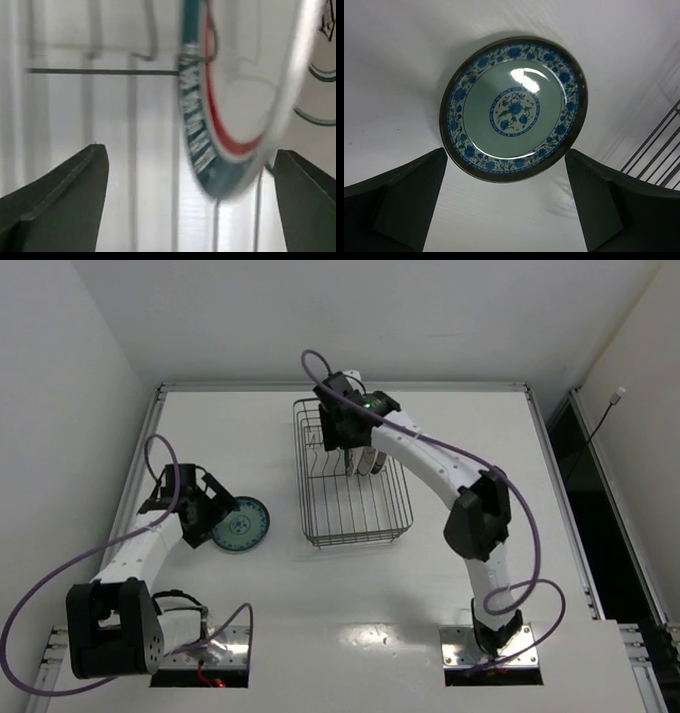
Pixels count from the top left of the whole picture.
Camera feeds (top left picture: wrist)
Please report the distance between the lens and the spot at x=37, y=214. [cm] Maybe 8.9 cm.
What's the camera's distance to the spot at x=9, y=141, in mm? Depth: 322 mm.
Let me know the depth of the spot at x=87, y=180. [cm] I'd estimate 12.5 cm.
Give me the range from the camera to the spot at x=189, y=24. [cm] Roughly 27.4 cm.
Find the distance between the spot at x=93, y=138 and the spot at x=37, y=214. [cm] About 23.4 cm apart.
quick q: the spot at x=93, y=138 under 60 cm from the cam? Yes.
